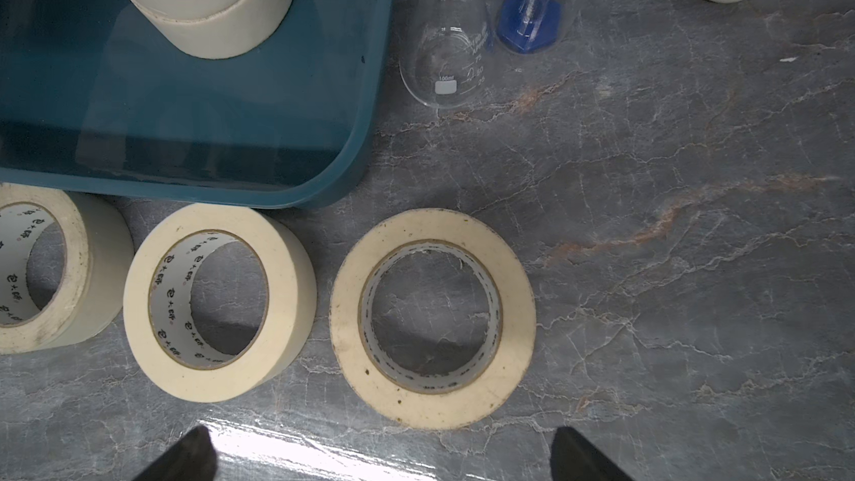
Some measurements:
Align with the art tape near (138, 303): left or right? left
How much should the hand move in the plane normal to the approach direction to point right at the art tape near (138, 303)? 15 centimeters left and 4 centimeters down
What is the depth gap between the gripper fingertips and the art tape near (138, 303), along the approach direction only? 12 centimeters
